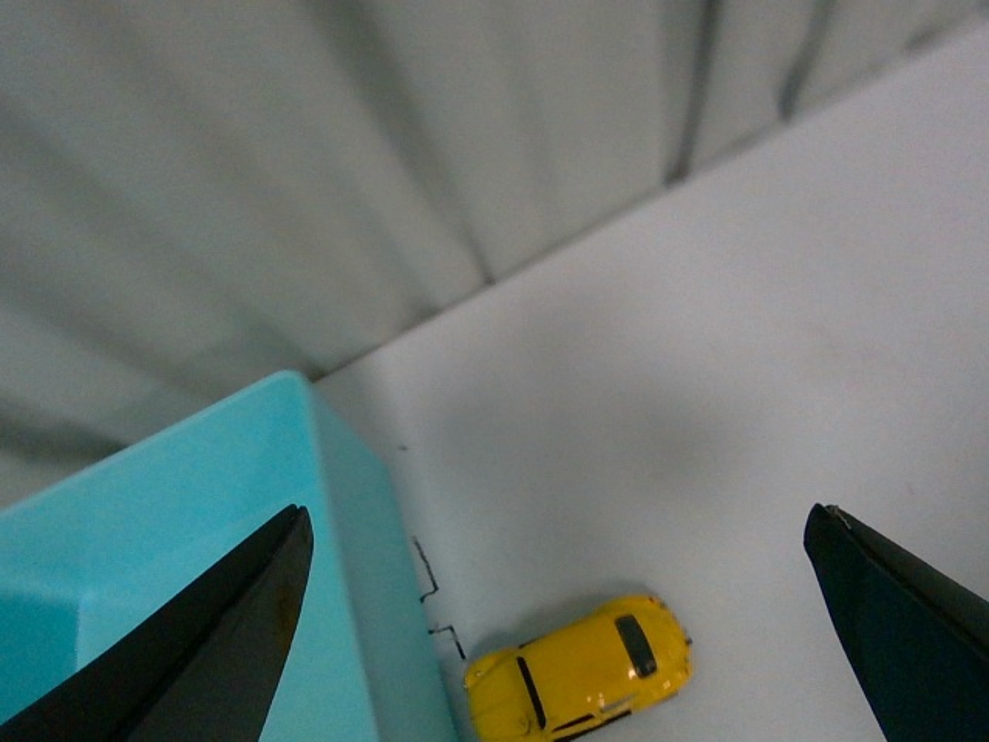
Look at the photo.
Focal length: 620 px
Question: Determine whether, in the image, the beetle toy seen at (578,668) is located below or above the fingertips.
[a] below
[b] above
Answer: [a] below

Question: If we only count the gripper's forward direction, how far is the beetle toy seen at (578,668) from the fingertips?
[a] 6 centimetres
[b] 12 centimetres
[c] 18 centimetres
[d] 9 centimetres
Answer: [d] 9 centimetres

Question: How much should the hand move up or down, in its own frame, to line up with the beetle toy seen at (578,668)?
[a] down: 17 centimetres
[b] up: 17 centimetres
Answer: [a] down: 17 centimetres

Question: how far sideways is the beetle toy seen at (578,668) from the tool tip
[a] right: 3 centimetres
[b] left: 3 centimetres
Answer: [a] right: 3 centimetres

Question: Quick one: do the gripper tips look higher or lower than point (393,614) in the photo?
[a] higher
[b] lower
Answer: [a] higher

